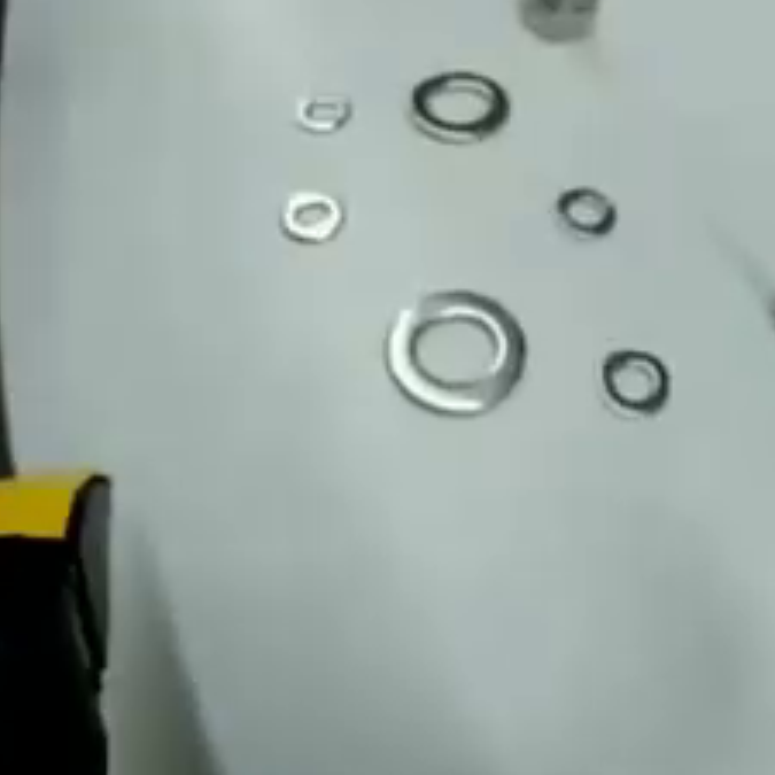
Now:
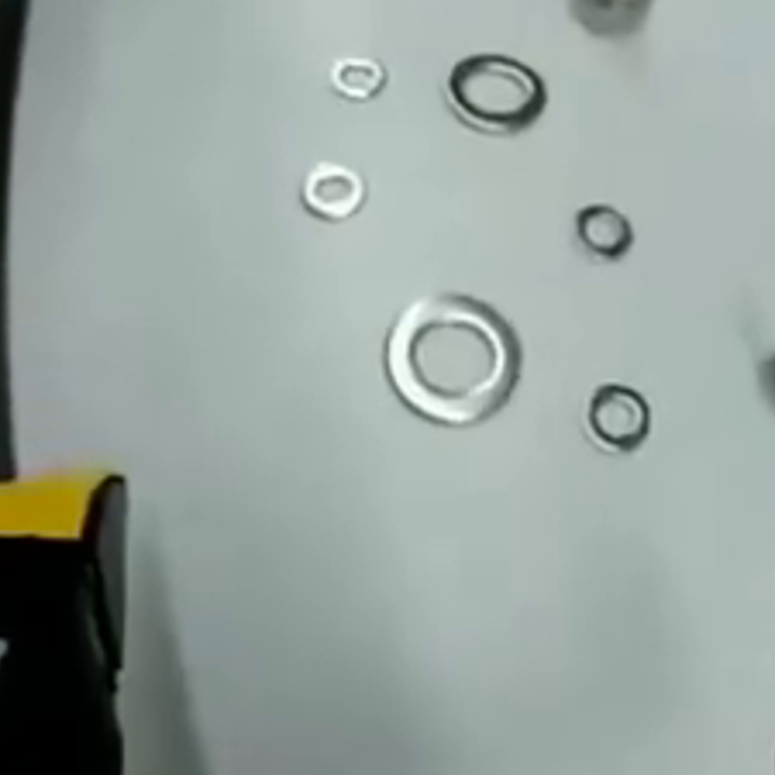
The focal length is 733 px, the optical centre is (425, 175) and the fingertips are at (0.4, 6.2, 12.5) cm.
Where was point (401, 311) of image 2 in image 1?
[395, 315]
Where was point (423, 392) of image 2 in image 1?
[428, 387]
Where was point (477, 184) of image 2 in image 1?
[452, 189]
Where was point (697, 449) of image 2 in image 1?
[719, 403]
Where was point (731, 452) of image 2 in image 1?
[755, 400]
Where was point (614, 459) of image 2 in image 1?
[636, 424]
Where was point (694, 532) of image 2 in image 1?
[726, 488]
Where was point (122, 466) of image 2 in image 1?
[106, 468]
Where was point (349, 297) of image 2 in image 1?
[340, 311]
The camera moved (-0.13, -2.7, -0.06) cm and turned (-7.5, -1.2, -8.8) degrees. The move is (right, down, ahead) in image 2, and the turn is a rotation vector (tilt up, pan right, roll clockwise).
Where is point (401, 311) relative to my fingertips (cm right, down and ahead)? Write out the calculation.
In image 1: (395, 315)
Lens distortion: small
With the camera's turn undone = (395, 315) rotated by (7.5, 1.2, 8.8) degrees = (397, 213)
Disparity in y = 213 - 311 = -98 px
Pixels from centre = 213 - 175 = 38 px
Depth = (focal length · move down - pixels from centre · move ahead) / disparity = (733 · (-2.7) - 38 · (-0.06)) / (-98) = (-1979.1 - (-2.28)) / (-98) = -1976.82 / (-98) = 20.2 cm
Right of the camera = (x - centre x) · depth / focal length = (401 - 425) · 20.2 / 733 = -0.7 cm
Down from the camera = (y - centre y) · depth / focal length = (311 - 175) · 20.2 / 733 = 3.7 cm
Offset = (right, down, depth) - fingertips = (-0.7, 3.7, 20.2) - (0.4, 6.2, 12.5) = (-1.1, -2.5, 7.7) cm
Between the fingers? no
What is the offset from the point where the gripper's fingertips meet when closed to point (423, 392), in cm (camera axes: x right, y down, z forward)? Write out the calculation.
In image 1: (428, 387)
Lens distortion: small
With the camera's turn undone = (428, 387) rotated by (7.5, 1.2, 8.8) degrees = (419, 286)
Disparity in y = 286 - 392 = -106 px
Pixels from centre = 286 - 175 = 111 px
Depth = (focal length · move down - pixels from centre · move ahead) / disparity = (733 · (-2.7) - 111 · (-0.06)) / (-106) = (-1979.1 - (-6.66)) / (-106) = -1972.44 / (-106) = 18.6 cm
Right of the camera ≈ -0.1 cm
Down from the camera ≈ 5.7 cm
Offset = (right, down, depth) - fingertips = (-0.1, 5.7, 18.6) - (0.4, 6.2, 12.5) = (-0.5, -0.5, 6.1) cm
Between the fingers? no
